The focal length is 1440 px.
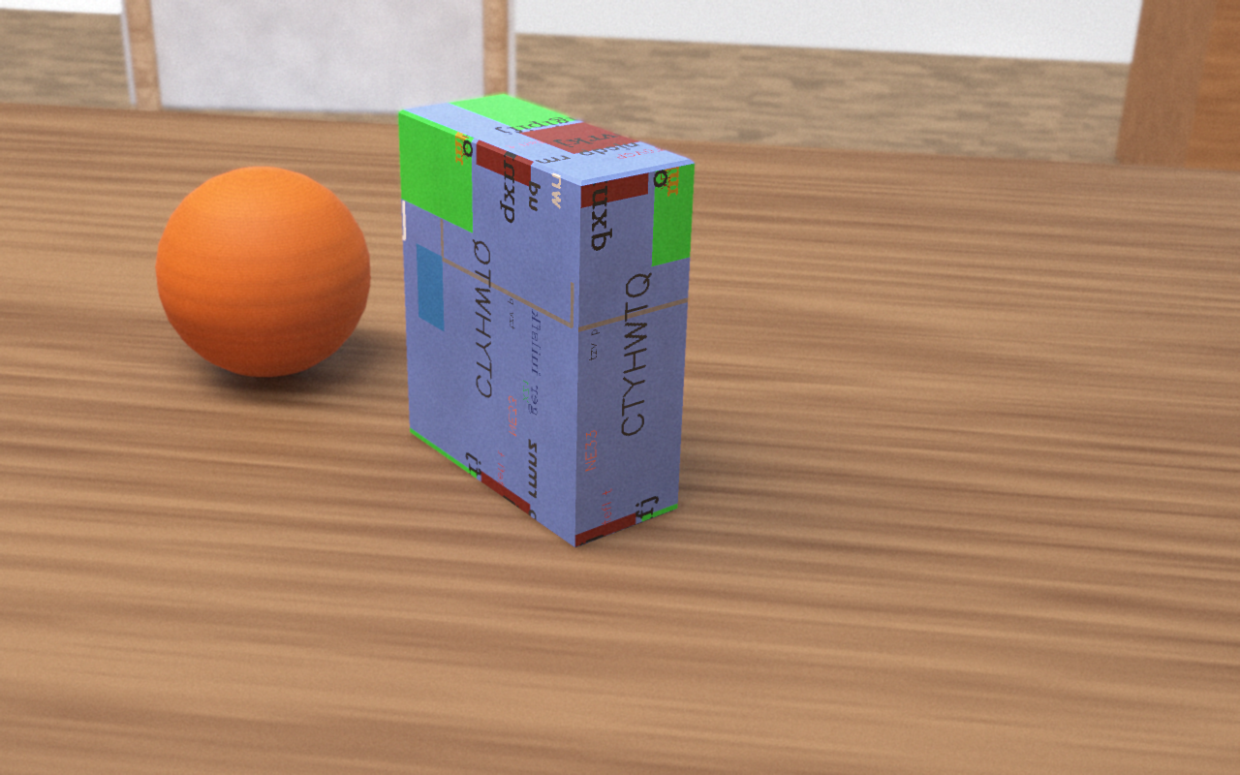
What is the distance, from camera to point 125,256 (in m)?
0.483

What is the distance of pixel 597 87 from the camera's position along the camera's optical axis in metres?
3.983

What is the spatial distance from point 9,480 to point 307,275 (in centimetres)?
8.7

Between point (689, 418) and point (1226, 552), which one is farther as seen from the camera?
point (689, 418)

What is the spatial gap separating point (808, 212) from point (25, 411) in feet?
0.964

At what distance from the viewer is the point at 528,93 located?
3898 mm

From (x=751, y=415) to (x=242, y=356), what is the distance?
135 mm

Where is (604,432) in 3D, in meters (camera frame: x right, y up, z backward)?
(-0.003, -0.010, -0.312)

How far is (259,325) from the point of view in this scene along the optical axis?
369 mm

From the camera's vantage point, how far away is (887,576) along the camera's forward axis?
0.313m

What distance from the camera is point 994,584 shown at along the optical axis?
1.021 ft

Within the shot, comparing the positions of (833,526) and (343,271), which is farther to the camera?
(343,271)

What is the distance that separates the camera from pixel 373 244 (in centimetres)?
50.1

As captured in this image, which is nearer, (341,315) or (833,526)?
(833,526)

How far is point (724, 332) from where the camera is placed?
437 millimetres

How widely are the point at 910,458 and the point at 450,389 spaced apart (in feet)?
0.383

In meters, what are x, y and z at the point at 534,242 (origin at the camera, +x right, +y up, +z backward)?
(-0.018, 0.030, -0.302)
